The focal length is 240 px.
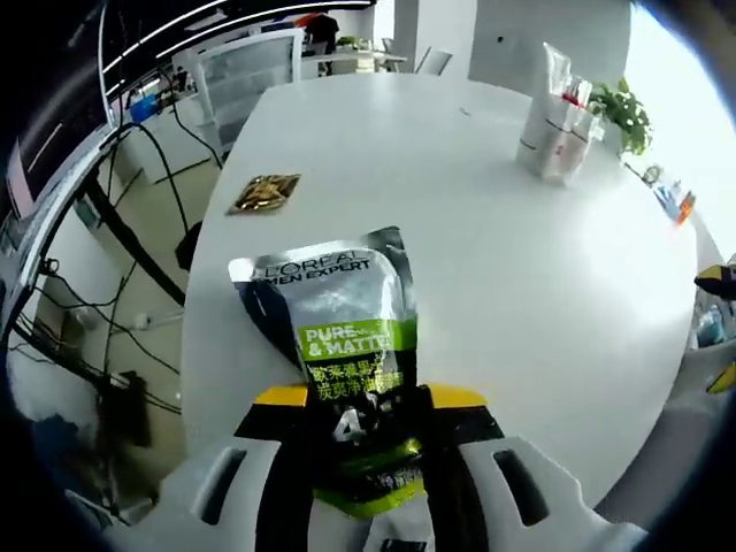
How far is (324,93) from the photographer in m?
0.471

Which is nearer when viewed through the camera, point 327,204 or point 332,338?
point 332,338

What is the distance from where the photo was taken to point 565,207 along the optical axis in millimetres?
220

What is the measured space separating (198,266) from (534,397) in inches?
10.45

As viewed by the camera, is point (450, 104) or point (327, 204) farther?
point (450, 104)

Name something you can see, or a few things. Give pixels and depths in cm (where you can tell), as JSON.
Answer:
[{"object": "sachet", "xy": [340, 344], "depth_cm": 10.1}, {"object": "tubes", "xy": [557, 71]}]

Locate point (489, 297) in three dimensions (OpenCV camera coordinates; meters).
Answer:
(0.079, 0.015, 0.153)

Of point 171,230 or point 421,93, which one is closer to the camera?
point 421,93

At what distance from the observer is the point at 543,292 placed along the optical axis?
0.505 ft

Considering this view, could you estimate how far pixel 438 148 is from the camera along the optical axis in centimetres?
27.3

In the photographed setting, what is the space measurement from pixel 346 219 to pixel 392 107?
33.3cm

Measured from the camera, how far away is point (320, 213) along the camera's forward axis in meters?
0.198

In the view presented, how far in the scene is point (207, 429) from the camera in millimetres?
99

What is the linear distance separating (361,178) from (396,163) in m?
0.049

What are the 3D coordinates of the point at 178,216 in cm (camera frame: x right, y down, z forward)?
(-144.5, -43.9, 135.0)

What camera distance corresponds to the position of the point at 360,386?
94 millimetres

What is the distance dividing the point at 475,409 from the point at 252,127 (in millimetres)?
500

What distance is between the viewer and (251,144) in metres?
0.299
